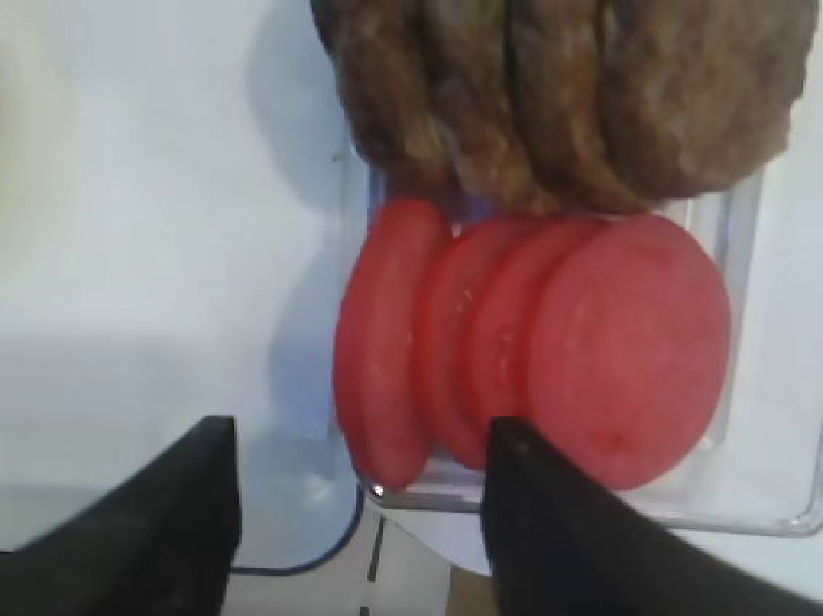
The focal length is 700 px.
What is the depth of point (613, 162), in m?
0.185
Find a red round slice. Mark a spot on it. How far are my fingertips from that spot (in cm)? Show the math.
Where the fingertips would meet: pixel (362, 520), depth ≈ 11.9 cm
Red round slice: pixel (457, 275), depth ≈ 19.8 cm
Ahead = object depth − fingertip depth = 19.8 − 11.9 = 7.9 cm
Right of the fingertips ≈ 2.7 cm
Down from the fingertips ≈ -4.7 cm
Distance = √(ahead² + right² + down²) = √(7.9² + 2.7² + (-4.7)²) = 9.6 cm
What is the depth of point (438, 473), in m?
0.254
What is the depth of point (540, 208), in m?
0.195
